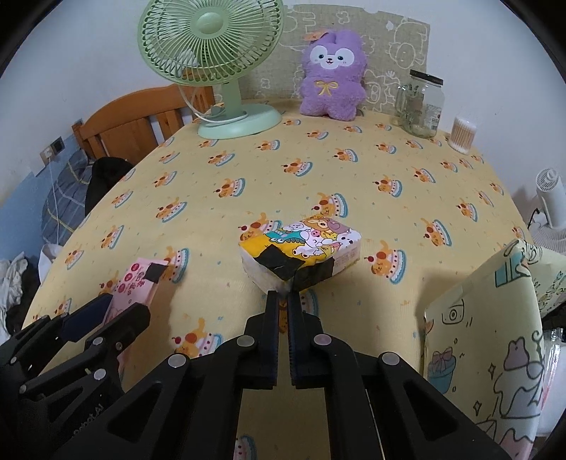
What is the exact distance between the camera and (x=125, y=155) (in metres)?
0.73

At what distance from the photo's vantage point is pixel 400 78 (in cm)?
34.2

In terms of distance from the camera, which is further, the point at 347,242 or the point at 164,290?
the point at 164,290

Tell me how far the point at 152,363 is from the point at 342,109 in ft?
1.56

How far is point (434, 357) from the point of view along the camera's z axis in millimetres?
95

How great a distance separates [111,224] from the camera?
0.745 feet

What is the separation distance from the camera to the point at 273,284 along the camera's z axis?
4.91 inches

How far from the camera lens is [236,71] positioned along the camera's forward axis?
0.833ft

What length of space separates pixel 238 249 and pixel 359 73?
1.356ft

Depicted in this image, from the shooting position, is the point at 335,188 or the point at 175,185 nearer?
the point at 335,188

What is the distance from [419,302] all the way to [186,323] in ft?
0.59

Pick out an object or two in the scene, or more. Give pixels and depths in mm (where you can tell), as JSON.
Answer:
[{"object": "cotton swab tub", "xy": [463, 134]}, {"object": "pale yellow cartoon paper bag", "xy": [488, 336]}, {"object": "yellow cloth", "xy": [354, 170], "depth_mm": 258}, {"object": "tissue pack", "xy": [301, 248], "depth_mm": 133}, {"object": "purple plush", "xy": [333, 74], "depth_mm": 318}, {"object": "glass jar", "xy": [421, 106]}]

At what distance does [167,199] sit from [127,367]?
0.20 m

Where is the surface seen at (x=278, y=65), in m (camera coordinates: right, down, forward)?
(-0.007, -0.436, 0.406)

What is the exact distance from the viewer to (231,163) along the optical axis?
11.25 inches

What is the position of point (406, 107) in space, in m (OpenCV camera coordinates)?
(0.252, -0.273, 0.324)

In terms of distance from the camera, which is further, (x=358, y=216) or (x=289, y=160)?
(x=289, y=160)

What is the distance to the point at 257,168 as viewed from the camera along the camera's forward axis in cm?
26.9
